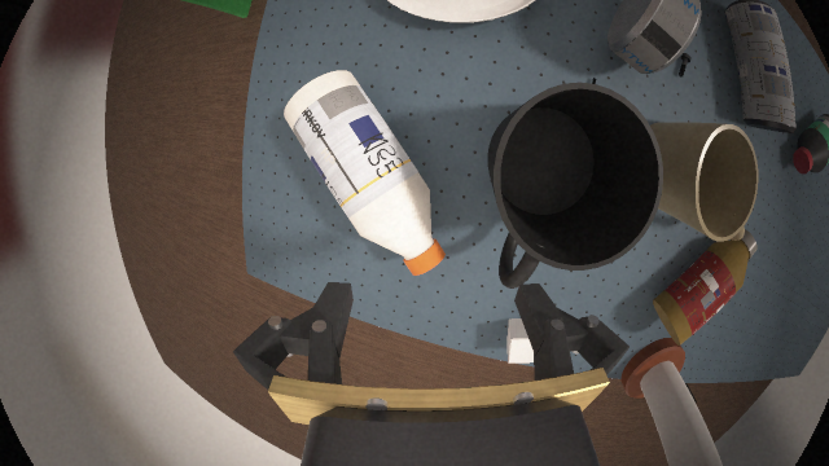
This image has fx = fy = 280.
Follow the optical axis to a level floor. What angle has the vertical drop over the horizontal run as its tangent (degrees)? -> 66
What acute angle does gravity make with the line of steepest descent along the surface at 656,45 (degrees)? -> 32
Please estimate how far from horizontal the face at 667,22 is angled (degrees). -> 32
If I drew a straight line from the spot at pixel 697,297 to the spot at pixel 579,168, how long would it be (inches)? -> 6.5
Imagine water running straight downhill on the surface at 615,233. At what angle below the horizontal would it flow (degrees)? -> 90
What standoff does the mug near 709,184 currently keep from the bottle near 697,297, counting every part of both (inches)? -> 1.0
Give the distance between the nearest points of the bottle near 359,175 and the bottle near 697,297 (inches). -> 8.3
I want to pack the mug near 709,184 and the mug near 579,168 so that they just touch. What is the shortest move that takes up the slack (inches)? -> 1.4
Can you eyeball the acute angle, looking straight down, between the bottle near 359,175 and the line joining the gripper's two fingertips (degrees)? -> 55
